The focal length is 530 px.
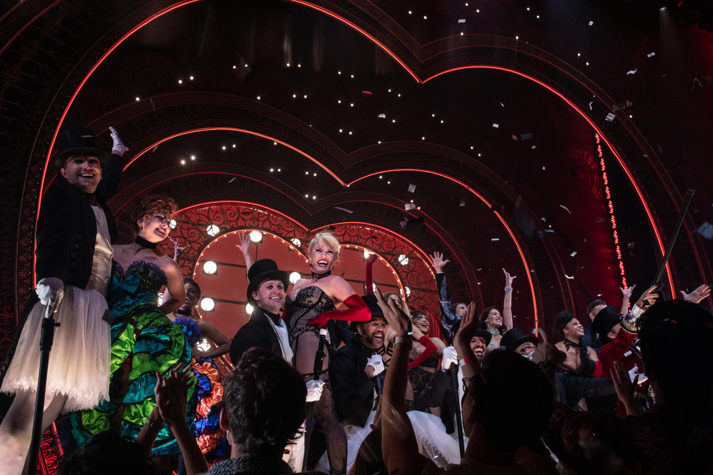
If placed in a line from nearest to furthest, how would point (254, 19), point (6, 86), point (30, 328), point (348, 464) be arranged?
1. point (30, 328)
2. point (348, 464)
3. point (6, 86)
4. point (254, 19)

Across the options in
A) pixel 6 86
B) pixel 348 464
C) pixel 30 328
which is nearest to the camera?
pixel 30 328

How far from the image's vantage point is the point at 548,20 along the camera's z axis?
6617mm

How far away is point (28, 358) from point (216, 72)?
557 centimetres

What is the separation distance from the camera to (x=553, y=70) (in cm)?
689

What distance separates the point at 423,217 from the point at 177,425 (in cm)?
905

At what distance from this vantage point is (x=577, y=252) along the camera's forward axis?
8281 mm

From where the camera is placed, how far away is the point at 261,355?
1629 millimetres

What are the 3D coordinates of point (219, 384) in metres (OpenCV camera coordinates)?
(-1.05, 1.12, 4.07)

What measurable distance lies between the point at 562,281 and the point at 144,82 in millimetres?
6977

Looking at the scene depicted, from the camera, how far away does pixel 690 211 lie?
6375 mm

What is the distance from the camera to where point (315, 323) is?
155 inches

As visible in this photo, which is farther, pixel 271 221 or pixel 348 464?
pixel 271 221

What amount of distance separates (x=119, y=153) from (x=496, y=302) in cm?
768

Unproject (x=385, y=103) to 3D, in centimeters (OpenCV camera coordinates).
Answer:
(43, -200, 793)

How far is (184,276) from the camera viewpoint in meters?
8.71

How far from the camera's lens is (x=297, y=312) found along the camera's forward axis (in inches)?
162

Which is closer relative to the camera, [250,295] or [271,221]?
[250,295]

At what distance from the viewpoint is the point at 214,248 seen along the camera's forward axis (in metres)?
9.17

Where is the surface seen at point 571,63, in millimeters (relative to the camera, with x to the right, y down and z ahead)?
(2761, -2238, 6836)

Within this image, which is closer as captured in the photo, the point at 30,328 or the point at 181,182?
the point at 30,328

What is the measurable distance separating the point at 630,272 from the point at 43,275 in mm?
7228

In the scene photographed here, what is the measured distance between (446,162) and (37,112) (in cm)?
613
